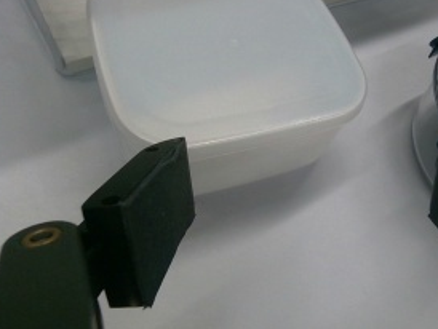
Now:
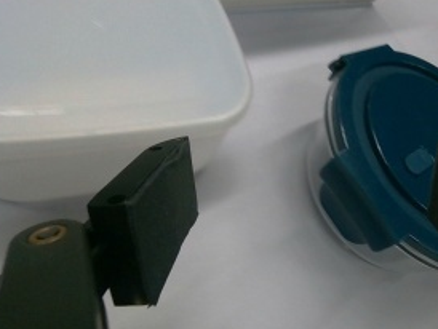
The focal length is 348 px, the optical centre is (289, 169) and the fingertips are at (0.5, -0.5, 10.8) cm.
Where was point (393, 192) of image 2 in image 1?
out of view
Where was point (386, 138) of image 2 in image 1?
out of view
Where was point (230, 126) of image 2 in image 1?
[351, 119]
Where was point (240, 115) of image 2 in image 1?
[360, 107]
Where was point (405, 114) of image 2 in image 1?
out of view
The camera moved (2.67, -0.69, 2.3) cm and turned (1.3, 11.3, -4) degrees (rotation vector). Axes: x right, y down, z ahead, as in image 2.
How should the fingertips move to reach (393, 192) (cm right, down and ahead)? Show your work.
In image 1: out of view, so can't triangulate
Depth by eye ≈ 17.3 cm
Right of the camera = (x - centre x) · depth / focal length = (393 - 289) · 17.3 / 348 = 5.2 cm
Down from the camera = (y - centre y) · depth / focal length = (192 - 169) · 17.3 / 348 = 1.1 cm
Offset = (right, down, depth) - fingertips = (5.2, 1.1, 17.3) - (0.5, -0.5, 10.8) = (4.7, 1.6, 6.5) cm
Between the fingers? no
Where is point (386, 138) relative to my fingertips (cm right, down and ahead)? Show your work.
In image 1: out of view, so can't triangulate
Depth by eye ≈ 18.7 cm
Right of the camera = (x - centre x) · depth / focal length = (386 - 289) · 18.7 / 348 = 5.2 cm
Down from the camera = (y - centre y) · depth / focal length = (138 - 169) · 18.7 / 348 = -1.7 cm
Offset = (right, down, depth) - fingertips = (5.2, -1.7, 18.7) - (0.5, -0.5, 10.8) = (4.7, -1.2, 7.9) cm
Between the fingers? no
